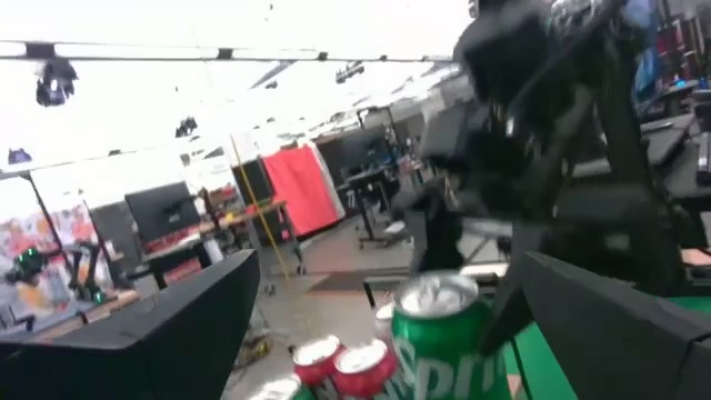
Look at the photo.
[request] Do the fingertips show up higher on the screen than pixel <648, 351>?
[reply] yes
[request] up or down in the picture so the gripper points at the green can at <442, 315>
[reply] down
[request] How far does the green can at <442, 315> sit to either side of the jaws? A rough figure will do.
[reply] right 0.04 m
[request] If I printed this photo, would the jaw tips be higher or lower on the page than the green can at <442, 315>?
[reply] higher
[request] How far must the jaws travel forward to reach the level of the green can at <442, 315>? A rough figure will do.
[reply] 0.07 m
